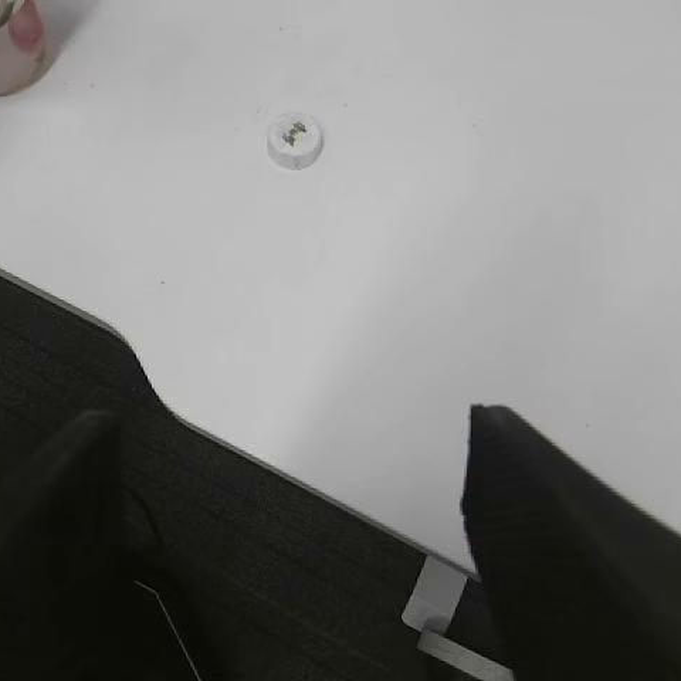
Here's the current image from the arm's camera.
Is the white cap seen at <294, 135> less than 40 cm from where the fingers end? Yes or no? yes
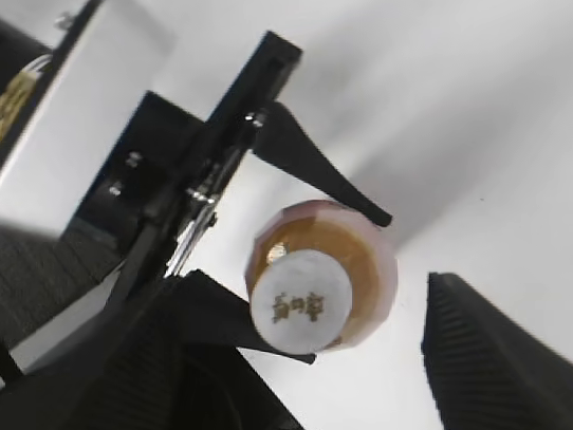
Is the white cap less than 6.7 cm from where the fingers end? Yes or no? yes
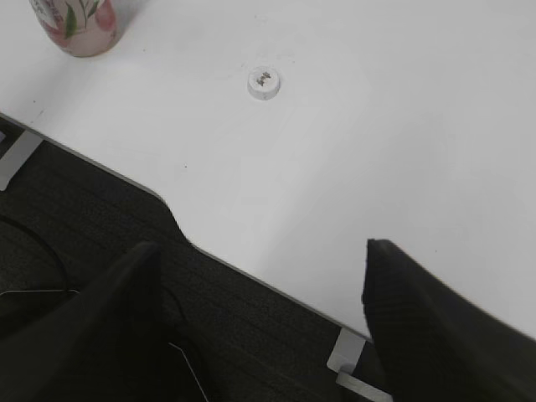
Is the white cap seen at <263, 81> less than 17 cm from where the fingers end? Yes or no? no
